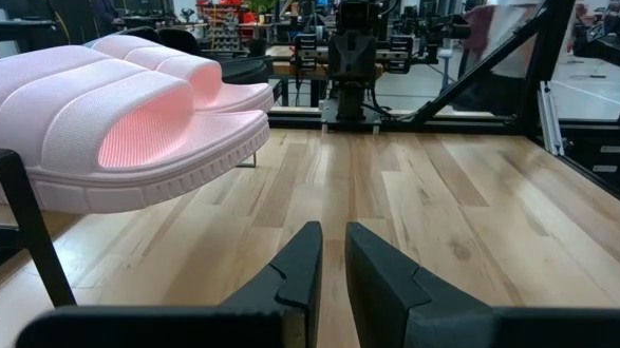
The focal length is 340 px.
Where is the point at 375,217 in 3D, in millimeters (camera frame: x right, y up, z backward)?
(84, -56, -437)

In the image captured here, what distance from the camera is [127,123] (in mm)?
164

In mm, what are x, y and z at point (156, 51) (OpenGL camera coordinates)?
(-116, 93, -259)

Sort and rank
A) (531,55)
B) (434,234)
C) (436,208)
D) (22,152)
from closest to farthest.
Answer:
(22,152) → (434,234) → (436,208) → (531,55)

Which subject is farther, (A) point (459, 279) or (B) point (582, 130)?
(B) point (582, 130)

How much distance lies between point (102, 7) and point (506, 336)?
6144 mm

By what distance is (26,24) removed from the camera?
3564 millimetres

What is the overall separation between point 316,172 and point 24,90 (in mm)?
433

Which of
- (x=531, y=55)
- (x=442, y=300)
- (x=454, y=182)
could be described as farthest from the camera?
(x=531, y=55)

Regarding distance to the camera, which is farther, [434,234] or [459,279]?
[434,234]

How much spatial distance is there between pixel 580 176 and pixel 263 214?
513 mm

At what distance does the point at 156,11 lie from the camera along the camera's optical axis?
5438mm

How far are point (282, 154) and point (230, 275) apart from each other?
32.5 centimetres

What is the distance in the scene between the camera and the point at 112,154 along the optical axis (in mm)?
152

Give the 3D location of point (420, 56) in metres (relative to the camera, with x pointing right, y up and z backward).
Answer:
(0.176, 0.187, -0.547)

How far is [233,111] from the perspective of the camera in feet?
0.761

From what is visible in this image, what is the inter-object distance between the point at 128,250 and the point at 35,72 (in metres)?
0.259

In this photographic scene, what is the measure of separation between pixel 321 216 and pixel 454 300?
38.1 cm

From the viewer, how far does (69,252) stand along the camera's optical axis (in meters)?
0.367

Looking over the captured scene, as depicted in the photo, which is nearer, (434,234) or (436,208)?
(434,234)

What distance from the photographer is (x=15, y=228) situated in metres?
0.151

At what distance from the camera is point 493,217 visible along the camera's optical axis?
43.8 cm

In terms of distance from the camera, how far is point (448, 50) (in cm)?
55.8
